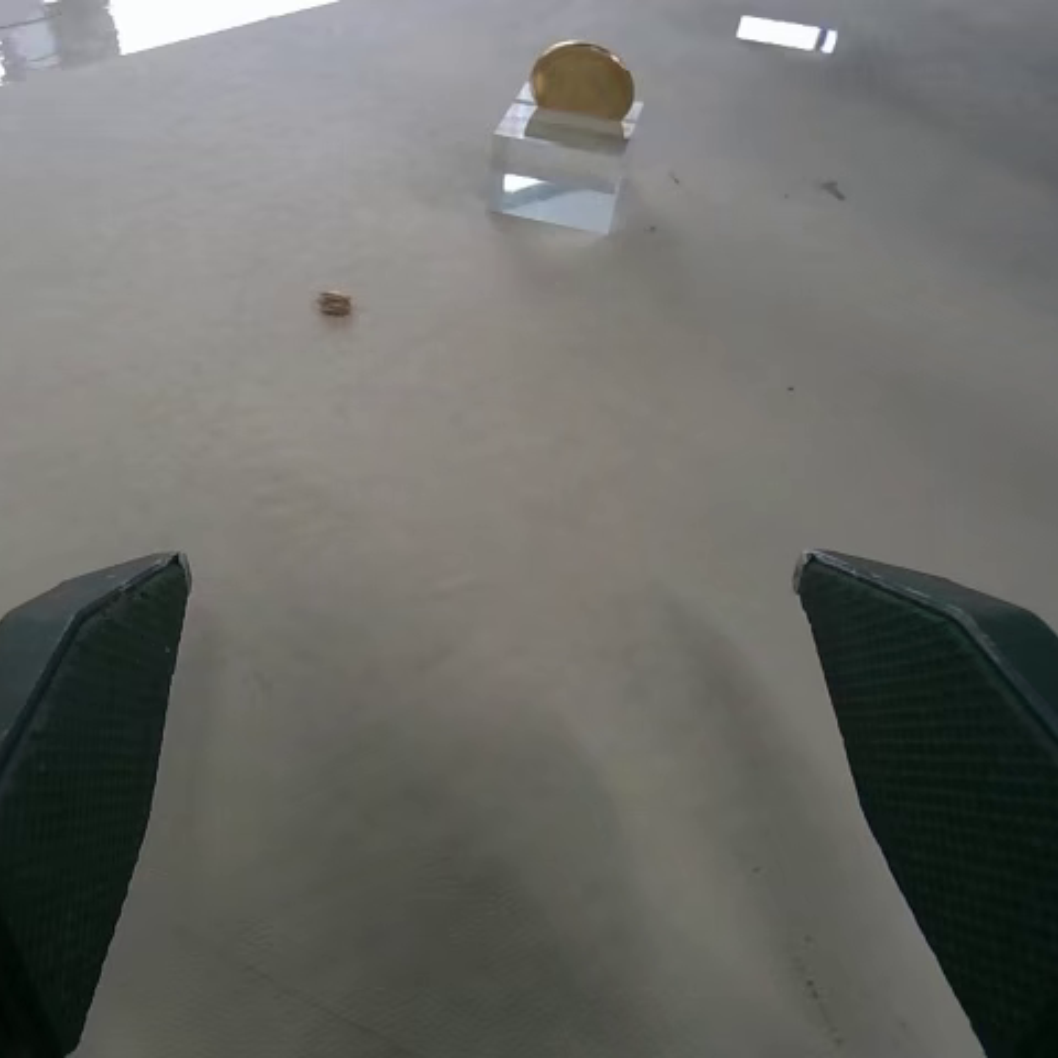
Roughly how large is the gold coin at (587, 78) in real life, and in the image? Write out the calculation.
Physical size ≈ 2.3 cm
Edge pixels: (534, 69), (634, 87)
Size in the image = √((634 − 534)² + (87 − 69)²) = 102 px
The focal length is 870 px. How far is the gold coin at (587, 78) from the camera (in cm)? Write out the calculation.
Distance from the camera = focal length × physical size / size in the image = 870 × 2.3 / 102 = 19.6 cm
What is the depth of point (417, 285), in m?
0.182
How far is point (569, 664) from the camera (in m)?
0.123
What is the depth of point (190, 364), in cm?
16.2
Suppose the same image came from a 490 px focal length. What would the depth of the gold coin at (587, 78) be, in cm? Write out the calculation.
Distance from the camera = focal length × physical size / size in the image = 490 × 2.3 / 102 = 11.0 cm
